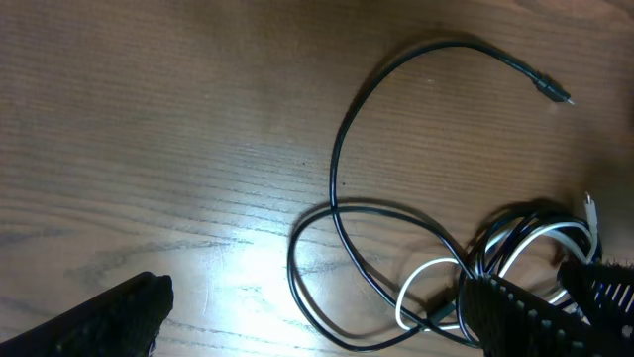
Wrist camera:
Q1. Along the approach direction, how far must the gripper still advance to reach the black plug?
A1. 15.4 centimeters

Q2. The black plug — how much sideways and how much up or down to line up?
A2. 15.6 centimeters right, 3.4 centimeters up

